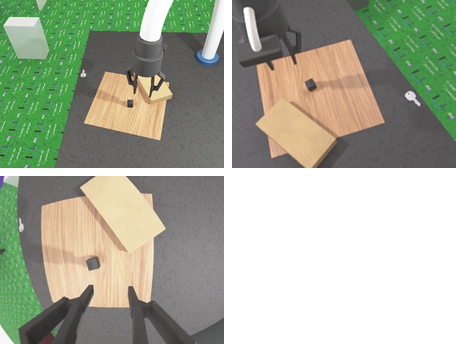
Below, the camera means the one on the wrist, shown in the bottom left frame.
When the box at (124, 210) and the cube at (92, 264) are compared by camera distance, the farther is the cube.
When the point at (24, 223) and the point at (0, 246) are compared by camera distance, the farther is the point at (0, 246).
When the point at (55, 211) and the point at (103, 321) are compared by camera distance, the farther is the point at (103, 321).
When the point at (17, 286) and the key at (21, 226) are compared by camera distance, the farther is the point at (17, 286).
